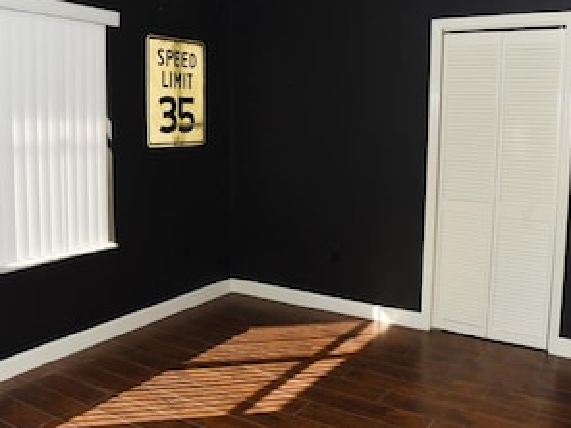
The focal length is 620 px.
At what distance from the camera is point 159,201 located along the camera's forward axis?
452 cm

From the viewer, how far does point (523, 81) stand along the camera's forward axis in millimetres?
3959

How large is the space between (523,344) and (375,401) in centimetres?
138

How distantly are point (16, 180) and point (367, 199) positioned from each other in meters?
2.42

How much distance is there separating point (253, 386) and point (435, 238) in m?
1.70

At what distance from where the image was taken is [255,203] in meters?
5.16

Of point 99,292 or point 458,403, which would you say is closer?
point 458,403

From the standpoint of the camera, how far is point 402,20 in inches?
169

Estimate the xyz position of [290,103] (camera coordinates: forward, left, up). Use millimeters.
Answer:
(4874, -41, 890)

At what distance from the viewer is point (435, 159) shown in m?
4.30

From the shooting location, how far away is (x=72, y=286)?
3.92 metres

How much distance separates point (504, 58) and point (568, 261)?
1373 mm

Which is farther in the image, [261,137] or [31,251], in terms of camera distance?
[261,137]

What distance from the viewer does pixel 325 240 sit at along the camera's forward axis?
16.0 ft

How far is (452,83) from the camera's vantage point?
420cm

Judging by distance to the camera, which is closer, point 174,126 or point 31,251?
point 31,251

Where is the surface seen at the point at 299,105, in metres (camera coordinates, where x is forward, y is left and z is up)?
(4.83, -0.12, 0.87)

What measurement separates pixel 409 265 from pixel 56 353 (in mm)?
2443

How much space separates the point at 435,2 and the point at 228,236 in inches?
98.6

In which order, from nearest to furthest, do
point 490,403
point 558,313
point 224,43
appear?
point 490,403 < point 558,313 < point 224,43

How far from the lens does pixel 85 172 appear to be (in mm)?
3947

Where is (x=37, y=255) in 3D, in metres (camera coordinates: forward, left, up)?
(3.73, 1.48, -0.24)

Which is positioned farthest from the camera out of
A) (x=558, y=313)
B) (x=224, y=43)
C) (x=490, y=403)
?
(x=224, y=43)
